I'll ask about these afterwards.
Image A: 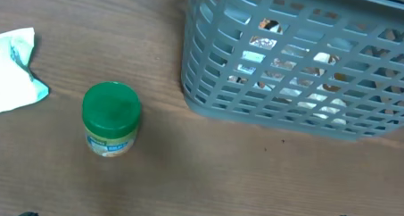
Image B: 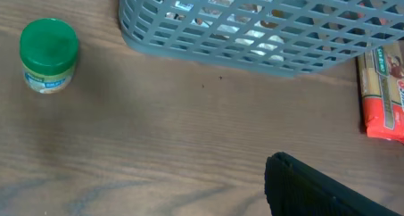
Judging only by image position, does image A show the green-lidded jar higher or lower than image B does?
lower
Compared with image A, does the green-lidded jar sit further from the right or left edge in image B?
right
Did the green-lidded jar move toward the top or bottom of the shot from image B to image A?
bottom
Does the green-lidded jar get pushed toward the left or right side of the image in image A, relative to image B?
right
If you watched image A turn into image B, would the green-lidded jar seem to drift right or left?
left
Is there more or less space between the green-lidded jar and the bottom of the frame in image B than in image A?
more
